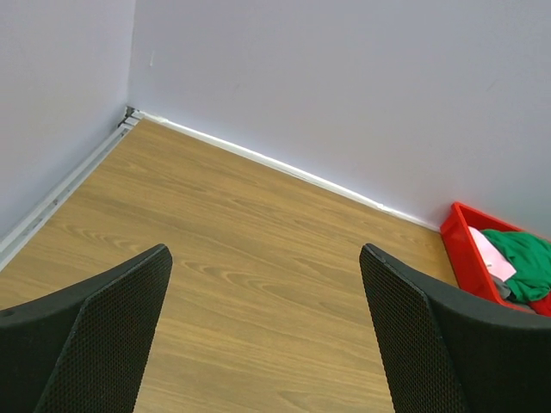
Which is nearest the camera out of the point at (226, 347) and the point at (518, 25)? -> the point at (226, 347)
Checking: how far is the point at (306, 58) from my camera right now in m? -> 0.624m
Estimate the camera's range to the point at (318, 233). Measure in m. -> 0.644m
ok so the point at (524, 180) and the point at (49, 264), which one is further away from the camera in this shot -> the point at (524, 180)
